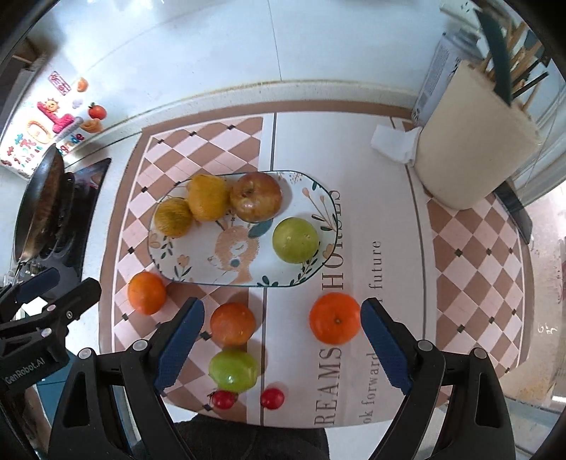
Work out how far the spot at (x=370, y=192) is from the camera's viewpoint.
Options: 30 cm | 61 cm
30 cm

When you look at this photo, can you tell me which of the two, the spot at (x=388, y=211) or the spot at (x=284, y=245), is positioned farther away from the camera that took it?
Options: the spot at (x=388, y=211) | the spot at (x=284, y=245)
the spot at (x=388, y=211)

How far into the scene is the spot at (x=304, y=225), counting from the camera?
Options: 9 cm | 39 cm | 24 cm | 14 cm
24 cm

